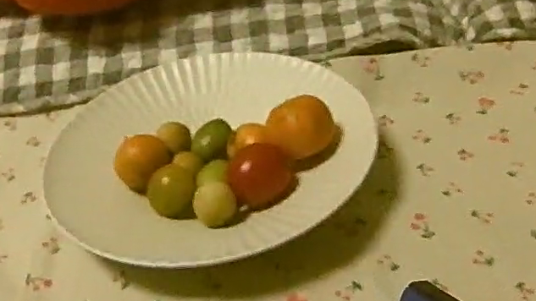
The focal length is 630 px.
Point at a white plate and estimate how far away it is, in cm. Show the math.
Location: (109, 218)
Edges: (46, 204), (372, 115)
Size in pixels = sqrt((372 - 46)^2 + (204 - 115)^2) = 338 px
Actual size ≈ 20.5 cm
Depth = focal length * actual size / size in pixels = 630 * 20.5 / 338 = 38.2 cm
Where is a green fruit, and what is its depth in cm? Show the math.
Location: (170, 188)
Edges: (164, 215), (176, 165)
Size in pixels = sqrt((176 - 164)^2 + (215 - 165)^2) = 51 px
Actual size ≈ 3.1 cm
Depth = focal length * actual size / size in pixels = 630 * 3.1 / 51 = 38.3 cm
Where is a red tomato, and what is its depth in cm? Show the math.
Location: (260, 172)
Edges: (233, 190), (286, 157)
Size in pixels = sqrt((286 - 233)^2 + (190 - 157)^2) = 62 px
Actual size ≈ 3.6 cm
Depth = focal length * actual size / size in pixels = 630 * 3.6 / 62 = 36.6 cm
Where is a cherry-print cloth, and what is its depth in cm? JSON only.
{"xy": [509, 188], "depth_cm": 35.3}
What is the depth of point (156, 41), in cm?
51.6
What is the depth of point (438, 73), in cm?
44.4
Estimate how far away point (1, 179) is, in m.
0.460
